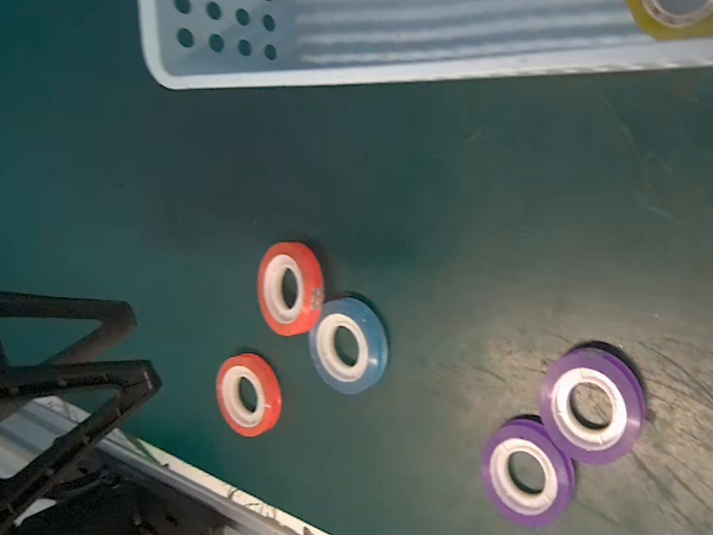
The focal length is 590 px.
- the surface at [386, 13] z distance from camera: 33 centimeters
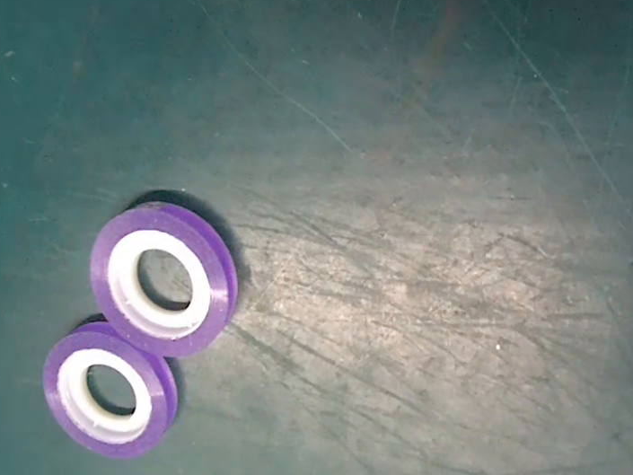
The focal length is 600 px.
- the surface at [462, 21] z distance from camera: 18 centimeters
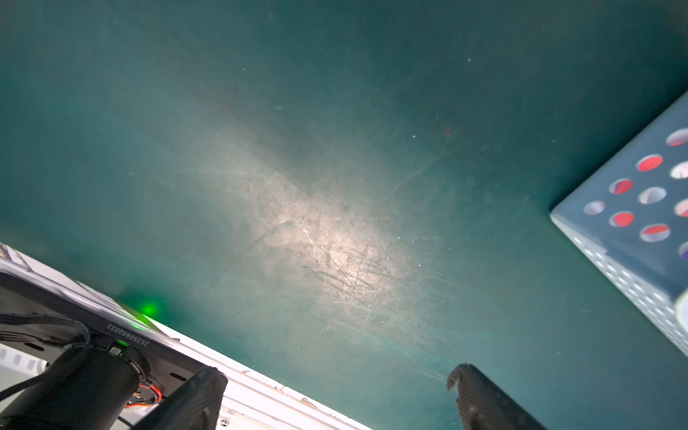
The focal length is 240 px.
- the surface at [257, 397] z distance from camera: 27 centimeters
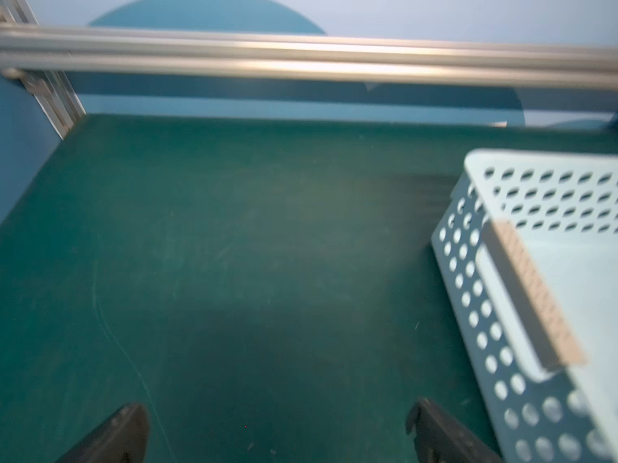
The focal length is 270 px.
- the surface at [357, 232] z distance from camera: 26 centimeters
